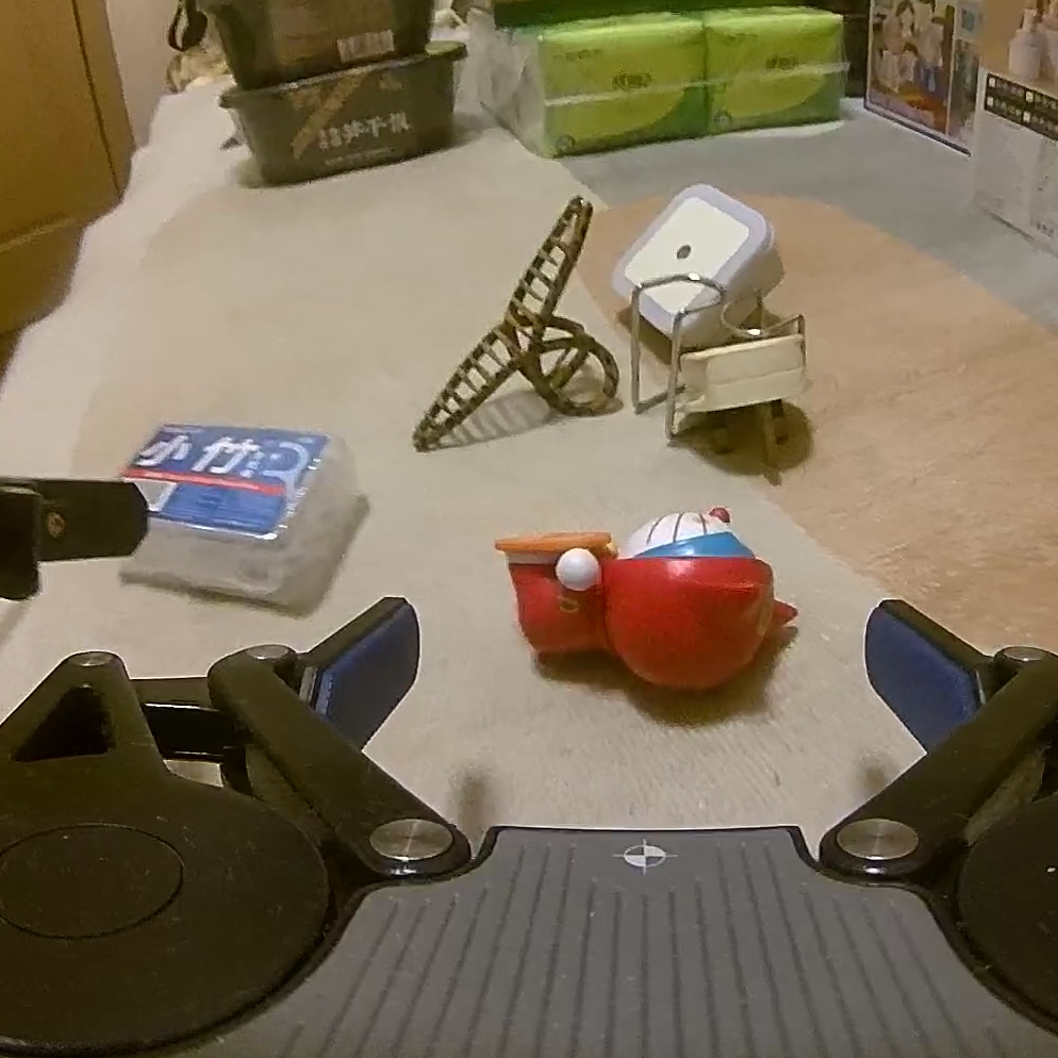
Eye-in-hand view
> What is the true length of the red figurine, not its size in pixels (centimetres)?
About 6.4 cm.
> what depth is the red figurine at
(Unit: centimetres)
18.0 cm or so.
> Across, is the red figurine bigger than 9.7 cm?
no
